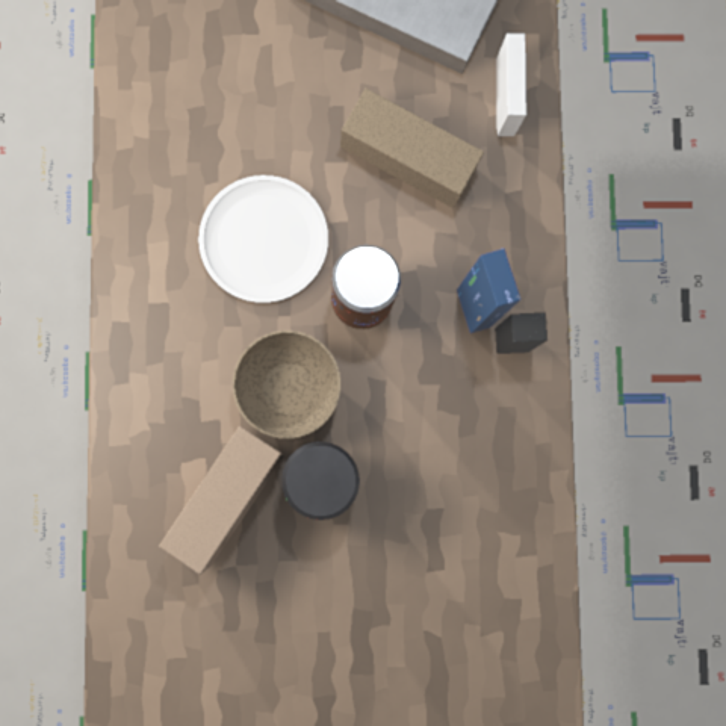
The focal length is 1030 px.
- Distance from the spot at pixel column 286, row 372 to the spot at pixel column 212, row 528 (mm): 196
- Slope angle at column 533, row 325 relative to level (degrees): 0
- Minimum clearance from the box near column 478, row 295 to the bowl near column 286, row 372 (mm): 148
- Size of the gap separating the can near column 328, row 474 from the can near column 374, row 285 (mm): 128
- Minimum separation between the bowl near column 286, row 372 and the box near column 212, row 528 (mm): 7
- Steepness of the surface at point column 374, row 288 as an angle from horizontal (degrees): 0
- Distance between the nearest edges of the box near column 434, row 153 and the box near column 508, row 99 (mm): 43
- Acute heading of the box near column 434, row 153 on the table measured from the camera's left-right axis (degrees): 29
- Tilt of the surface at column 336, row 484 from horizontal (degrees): 0
